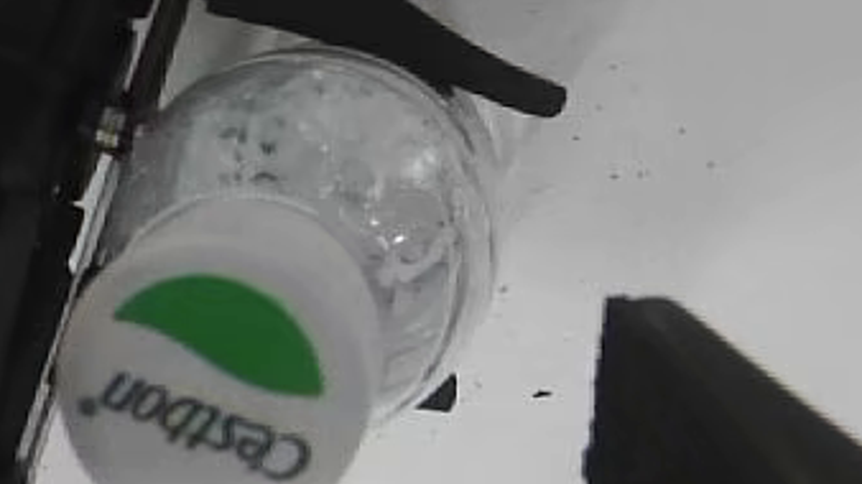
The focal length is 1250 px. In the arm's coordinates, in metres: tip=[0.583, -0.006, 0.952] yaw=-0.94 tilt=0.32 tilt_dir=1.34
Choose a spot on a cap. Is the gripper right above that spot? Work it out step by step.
Cap: at (215, 365)
Spot straight below the gripper: (271, 396)
Error right in the image ≈ -0.005 m
Error up in the image ≈ 0.004 m
Image right, in the arm's axes = (cos(yaw), sin(yaw)) = (cos(-0.94), sin(-0.94)) = (0.590, -0.808)
Image up, in the arm's axes = (-sin(yaw), cos(yaw)) = (0.808, 0.590)
Move = error right * image right + error up * image up = -0.005 * (0.590, -0.808) + 0.004 * (0.808, 0.590) = (0.000, 0.006) m
Goal = tip + move = (0.583, -0.006) + (0.000, 0.006) = (0.583, 0.000) m
Length of the move = sqrt(0.000^2 + 0.006^2) = 0.006 m
Lined up (within 0.02 m)? 0.006 < 0.02, so yes
